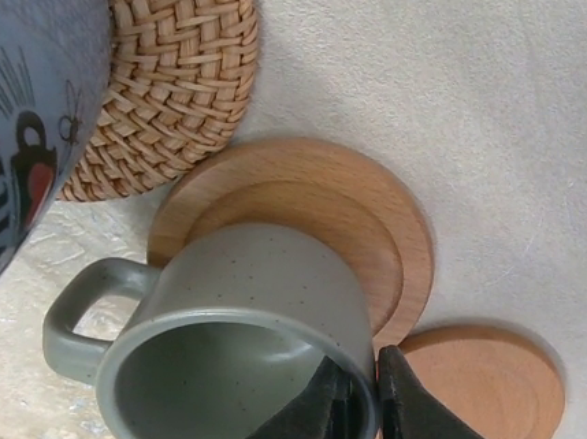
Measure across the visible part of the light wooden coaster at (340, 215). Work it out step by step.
Real size ≈ 7.9 cm
Edges: (182, 181), (432, 271)
Apparent size = sqrt((432 - 182)^2 + (271 - 181)^2) = 266 px
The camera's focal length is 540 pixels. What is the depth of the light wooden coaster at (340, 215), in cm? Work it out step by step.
Depth = focal length * real size / apparent size = 540 * 7.9 / 266 = 16.0 cm
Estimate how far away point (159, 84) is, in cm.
13.4
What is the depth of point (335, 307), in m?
0.128
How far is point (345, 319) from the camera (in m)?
0.128
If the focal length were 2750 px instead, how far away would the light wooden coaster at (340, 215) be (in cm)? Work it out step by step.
Depth = focal length * real size / apparent size = 2750 * 7.9 / 266 = 81.7 cm
